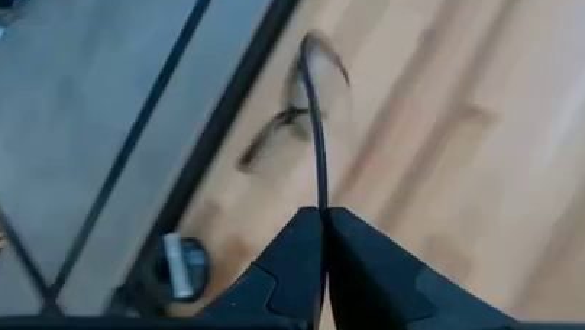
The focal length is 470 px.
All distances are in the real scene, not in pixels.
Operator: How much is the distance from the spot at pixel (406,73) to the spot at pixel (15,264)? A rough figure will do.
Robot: 2.0 m
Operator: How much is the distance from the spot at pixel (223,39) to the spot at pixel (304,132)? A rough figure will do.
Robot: 1.3 m
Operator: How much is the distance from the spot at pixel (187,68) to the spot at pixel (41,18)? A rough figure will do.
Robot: 1.2 m
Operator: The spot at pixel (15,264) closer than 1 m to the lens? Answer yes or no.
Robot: No
